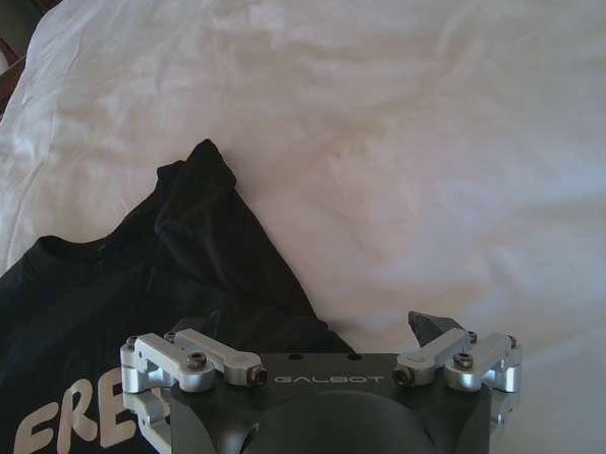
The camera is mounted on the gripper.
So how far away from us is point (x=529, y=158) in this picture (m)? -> 0.254 m
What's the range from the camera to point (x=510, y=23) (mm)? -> 321 mm
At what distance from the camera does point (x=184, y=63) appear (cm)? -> 54.3 cm
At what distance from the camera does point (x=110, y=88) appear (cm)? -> 63.3 cm
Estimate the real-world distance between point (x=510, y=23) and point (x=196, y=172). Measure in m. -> 0.296 m
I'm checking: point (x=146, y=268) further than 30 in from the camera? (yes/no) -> No
